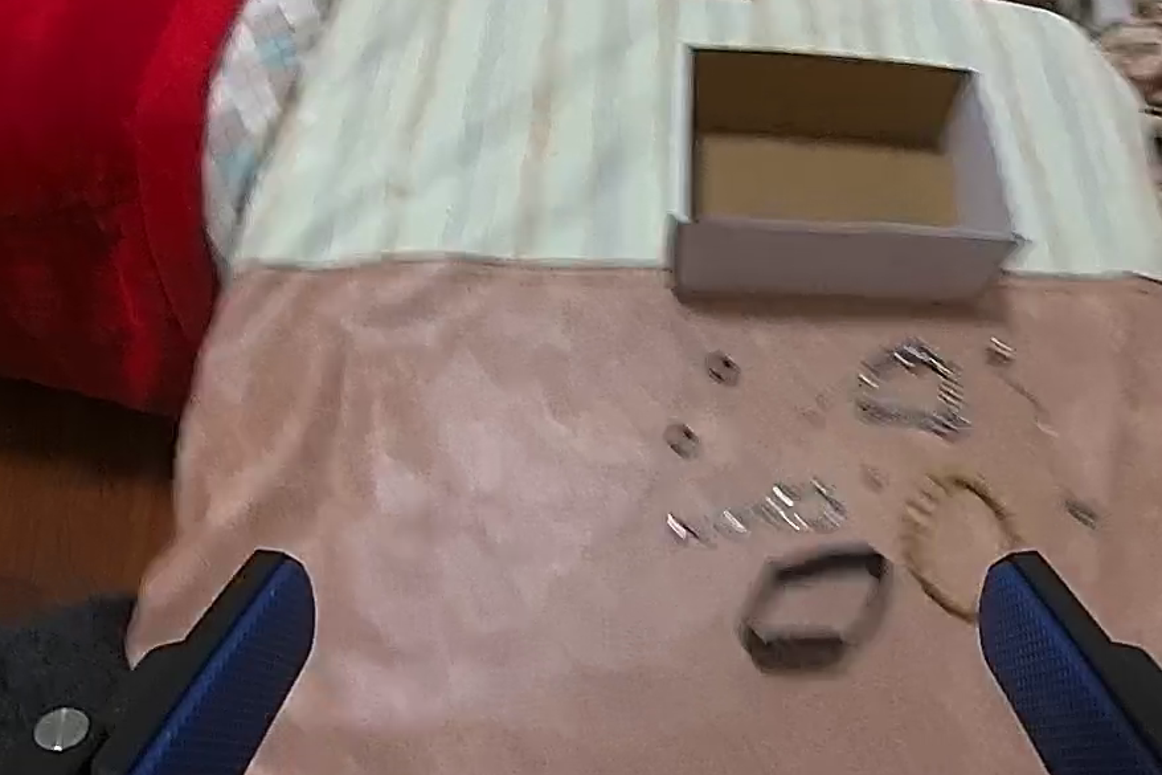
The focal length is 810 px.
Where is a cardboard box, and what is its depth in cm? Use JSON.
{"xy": [837, 176], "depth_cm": 47.8}
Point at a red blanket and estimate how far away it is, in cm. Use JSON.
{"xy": [13, 217], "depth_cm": 47.1}
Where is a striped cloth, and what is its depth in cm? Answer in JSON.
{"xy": [485, 103], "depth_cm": 49.8}
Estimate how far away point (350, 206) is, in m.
0.460
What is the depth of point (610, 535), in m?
0.379
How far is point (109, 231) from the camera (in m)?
0.482
